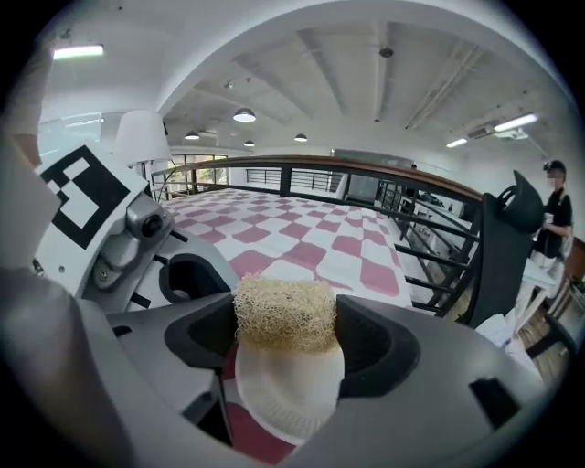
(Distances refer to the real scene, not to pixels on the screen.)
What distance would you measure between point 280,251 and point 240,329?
0.632ft

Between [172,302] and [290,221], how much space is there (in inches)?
14.27

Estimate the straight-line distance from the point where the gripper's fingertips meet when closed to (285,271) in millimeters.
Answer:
106

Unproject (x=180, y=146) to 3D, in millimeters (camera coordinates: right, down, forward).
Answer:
(-4610, -3521, 4435)

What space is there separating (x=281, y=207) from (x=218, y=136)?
6508mm

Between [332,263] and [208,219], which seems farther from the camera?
[208,219]

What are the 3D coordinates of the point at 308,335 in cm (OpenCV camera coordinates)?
(1.2, 6.4, 7.2)

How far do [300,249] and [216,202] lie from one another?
1.651 ft

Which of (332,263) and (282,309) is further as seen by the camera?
(332,263)

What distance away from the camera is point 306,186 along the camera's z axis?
22.887ft

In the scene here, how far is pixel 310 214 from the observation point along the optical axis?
50.1cm

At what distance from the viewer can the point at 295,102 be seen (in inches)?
150.04

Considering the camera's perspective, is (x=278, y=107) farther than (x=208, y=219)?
Yes

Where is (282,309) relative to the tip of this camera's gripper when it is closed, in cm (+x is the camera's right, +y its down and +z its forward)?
(0.3, -0.8, -3.4)

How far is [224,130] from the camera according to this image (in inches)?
187.28

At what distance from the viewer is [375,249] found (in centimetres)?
28.7

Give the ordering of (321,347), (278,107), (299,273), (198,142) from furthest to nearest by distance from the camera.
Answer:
(198,142) → (278,107) → (299,273) → (321,347)

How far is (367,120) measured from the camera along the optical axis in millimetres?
4153

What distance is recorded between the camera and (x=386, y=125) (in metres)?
3.928

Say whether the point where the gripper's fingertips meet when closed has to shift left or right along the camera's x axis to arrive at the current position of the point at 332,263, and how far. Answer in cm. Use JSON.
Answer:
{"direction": "right", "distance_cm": 8.3}

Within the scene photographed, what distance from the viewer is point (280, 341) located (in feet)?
0.235

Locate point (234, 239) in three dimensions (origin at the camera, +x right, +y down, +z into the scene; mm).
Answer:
(-123, 21, 299)

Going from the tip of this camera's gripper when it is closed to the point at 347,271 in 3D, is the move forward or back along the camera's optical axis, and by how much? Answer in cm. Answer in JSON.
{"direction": "forward", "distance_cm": 10.8}

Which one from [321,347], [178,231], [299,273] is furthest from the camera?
[299,273]

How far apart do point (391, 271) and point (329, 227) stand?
21.4 centimetres

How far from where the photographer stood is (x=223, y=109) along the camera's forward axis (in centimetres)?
395.2

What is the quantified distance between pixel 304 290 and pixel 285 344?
0.121ft
